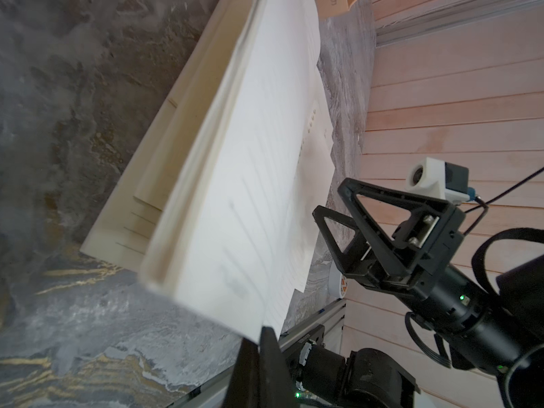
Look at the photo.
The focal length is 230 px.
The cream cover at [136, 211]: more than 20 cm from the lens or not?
No

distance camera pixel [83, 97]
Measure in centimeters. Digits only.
10.3

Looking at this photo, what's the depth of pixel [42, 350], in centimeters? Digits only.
9.5

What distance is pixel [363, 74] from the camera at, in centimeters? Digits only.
58.4

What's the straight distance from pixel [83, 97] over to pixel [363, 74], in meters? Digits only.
0.626

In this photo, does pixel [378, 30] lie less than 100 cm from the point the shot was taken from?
Yes

